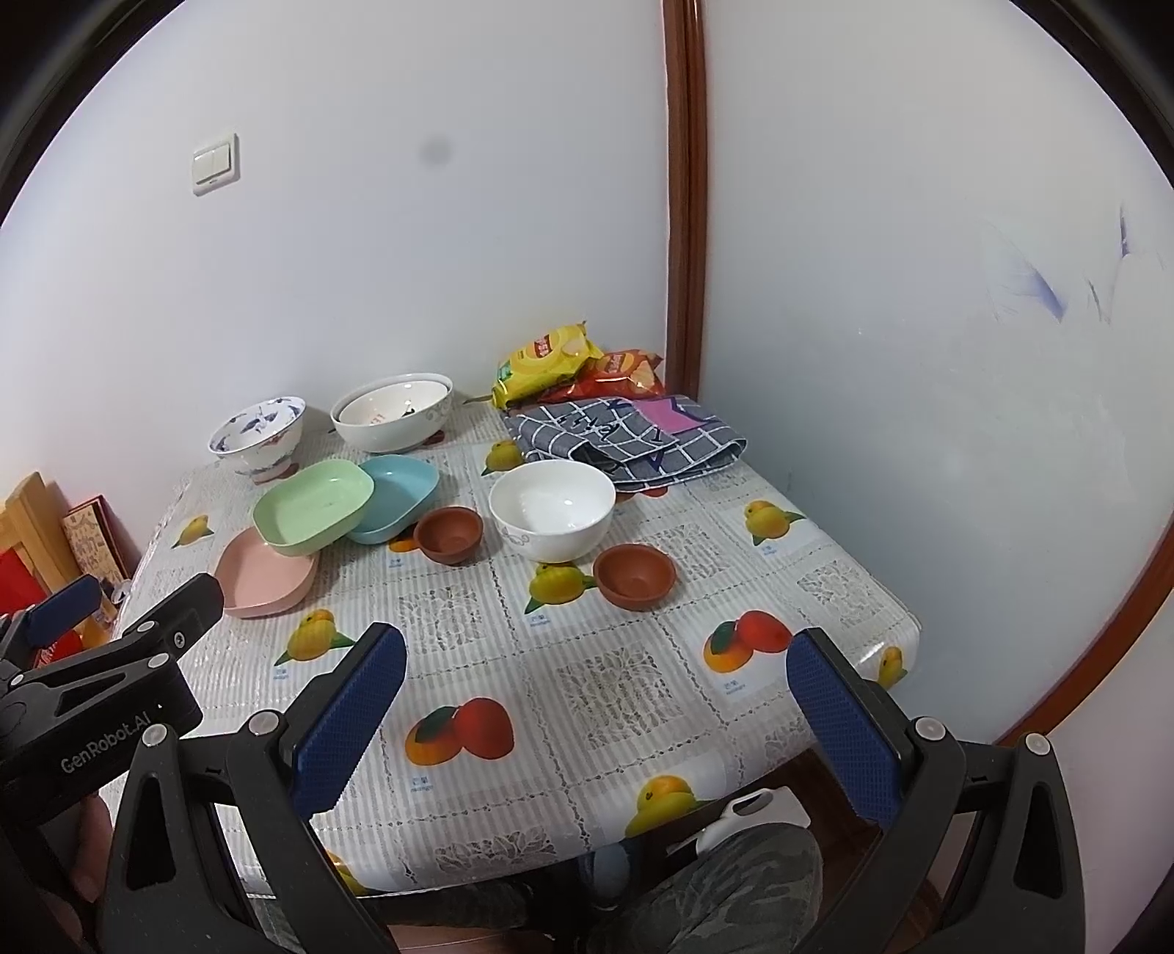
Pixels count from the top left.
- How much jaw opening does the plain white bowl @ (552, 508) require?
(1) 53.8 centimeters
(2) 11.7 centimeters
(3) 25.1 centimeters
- (2) 11.7 centimeters
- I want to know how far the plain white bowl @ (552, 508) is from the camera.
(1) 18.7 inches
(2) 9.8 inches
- (1) 18.7 inches
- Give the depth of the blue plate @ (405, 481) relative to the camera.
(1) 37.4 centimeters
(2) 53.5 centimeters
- (2) 53.5 centimeters
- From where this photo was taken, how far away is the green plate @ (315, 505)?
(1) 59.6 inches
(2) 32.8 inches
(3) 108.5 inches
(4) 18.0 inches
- (4) 18.0 inches
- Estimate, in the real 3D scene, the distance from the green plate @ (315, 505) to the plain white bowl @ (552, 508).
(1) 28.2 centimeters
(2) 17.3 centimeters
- (1) 28.2 centimeters
